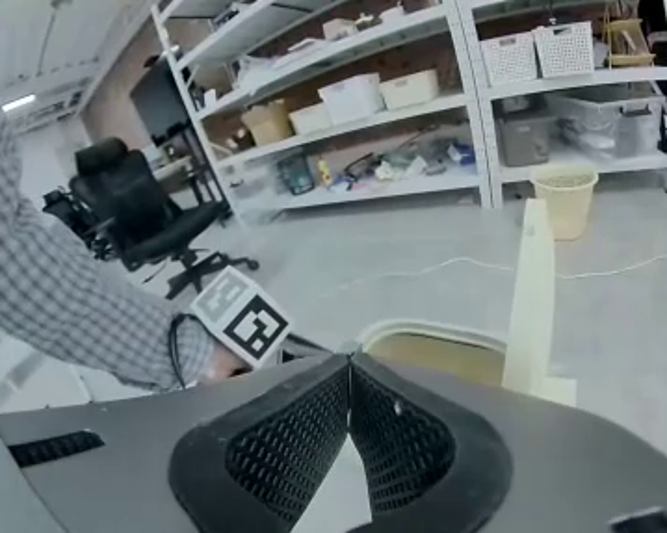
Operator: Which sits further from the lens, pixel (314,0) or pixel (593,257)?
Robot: It's pixel (314,0).
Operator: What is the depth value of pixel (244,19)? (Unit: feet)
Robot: Roughly 4.1 feet from the viewpoint.
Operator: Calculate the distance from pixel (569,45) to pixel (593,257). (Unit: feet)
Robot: approx 2.8 feet
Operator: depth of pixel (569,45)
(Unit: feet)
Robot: Pixel (569,45) sits about 2.3 feet away.
